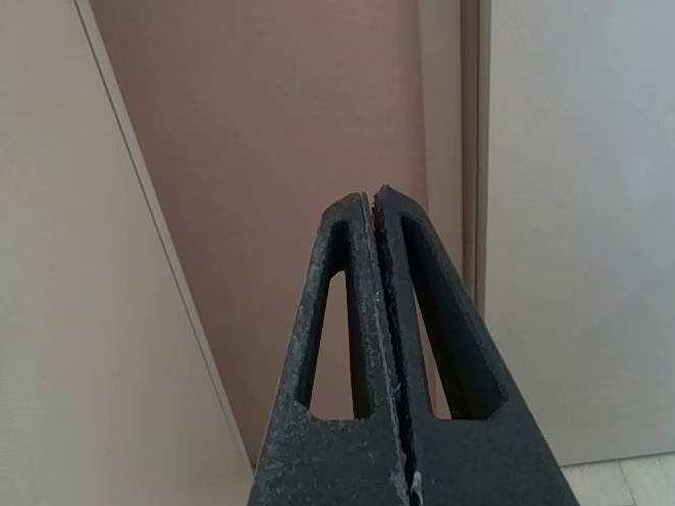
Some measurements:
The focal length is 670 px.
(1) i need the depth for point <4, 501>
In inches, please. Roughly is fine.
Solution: Depth: 12 inches.
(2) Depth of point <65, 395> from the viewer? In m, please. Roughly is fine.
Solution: About 0.37 metres.
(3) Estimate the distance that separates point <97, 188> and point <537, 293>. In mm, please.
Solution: About 444 millimetres, straight-line.
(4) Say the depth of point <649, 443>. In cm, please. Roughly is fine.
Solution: Close to 85 centimetres.
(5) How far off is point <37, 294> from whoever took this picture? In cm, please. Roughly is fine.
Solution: Approximately 35 centimetres.
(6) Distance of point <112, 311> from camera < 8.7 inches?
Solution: No
